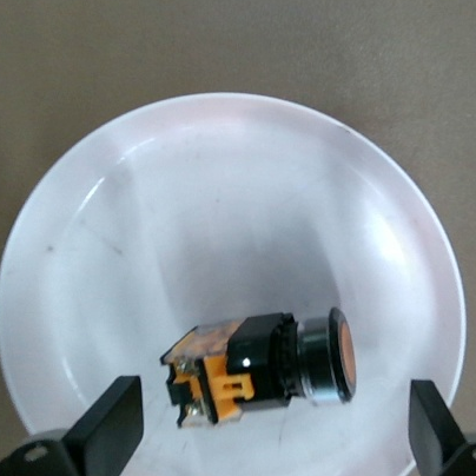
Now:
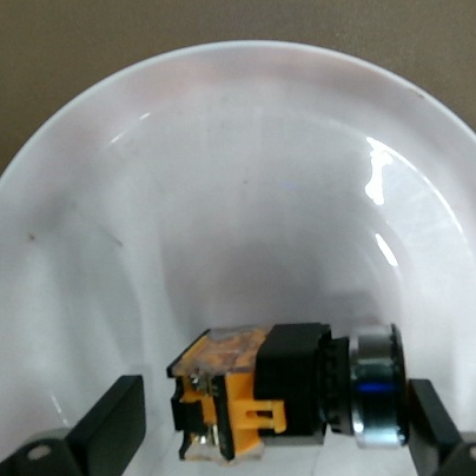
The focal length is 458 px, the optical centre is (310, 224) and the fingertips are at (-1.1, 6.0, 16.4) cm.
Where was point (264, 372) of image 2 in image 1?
[234, 353]
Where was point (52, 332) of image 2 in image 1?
[69, 326]
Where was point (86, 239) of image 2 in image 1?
[93, 250]
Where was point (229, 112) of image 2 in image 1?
[202, 146]
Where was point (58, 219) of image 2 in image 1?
[71, 234]
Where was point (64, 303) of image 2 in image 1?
[78, 303]
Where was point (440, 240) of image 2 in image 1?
[377, 244]
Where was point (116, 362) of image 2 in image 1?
[122, 350]
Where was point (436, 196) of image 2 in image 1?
[372, 208]
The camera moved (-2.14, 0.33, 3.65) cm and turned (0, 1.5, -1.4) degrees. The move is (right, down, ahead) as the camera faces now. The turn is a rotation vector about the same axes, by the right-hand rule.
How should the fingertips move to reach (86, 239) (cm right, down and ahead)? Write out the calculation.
Same point in image 1: (93, 250)
Lens distortion: small
Corrected for the turn = (93, 250) rotated by (0, -1.5, 1.4) degrees = (78, 245)
Shift in x = 78 − 86 = -8 px, too small to triangulate
Depth by eye ≈ 15.2 cm
Right of the camera = (x − centre x) × depth ÷ focal length = (86 − 310) × 15.2 ÷ 458 = -7.4 cm
Down from the camera = (y − centre y) × depth ÷ focal length = (239 − 224) × 15.2 ÷ 458 = 0.5 cm
Offset = (right, down, depth) − fingertips = (-7.4, 0.5, 15.2) − (-1.1, 6.0, 16.4) = (-6.3, -5.5, -1.2) cm
Between the fingers? no
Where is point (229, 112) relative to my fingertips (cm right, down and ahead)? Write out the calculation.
Same point in image 1: (202, 146)
Lens distortion: small
Corrected for the turn = (202, 146) rotated by (0, -1.5, 1.4) degrees = (191, 143)
Shift in x = 191 − 229 = -38 px
Pixels from centre = 191 − 310 = -119 px
Depth = (focal length × move right − pixels from centre × move ahead) ÷ shift = (458 × (-2.14) − (-119) × 3.65) ÷ (-38) = (-980.12 − (-434.35)) ÷ (-38) = -545.77 ÷ (-38) = 14.4 cm
Right of the camera = (x − centre x) × depth ÷ focal length = (229 − 310) × 14.4 ÷ 458 = -2.5 cm
Down from the camera = (y − centre y) × depth ÷ focal length = (112 − 224) × 14.4 ÷ 458 = -3.5 cm
Offset = (right, down, depth) − fingertips = (-2.5, -3.5, 14.4) − (-1.1, 6.0, 16.4) = (-1.4, -9.5, -2.0) cm
Between the fingers? no
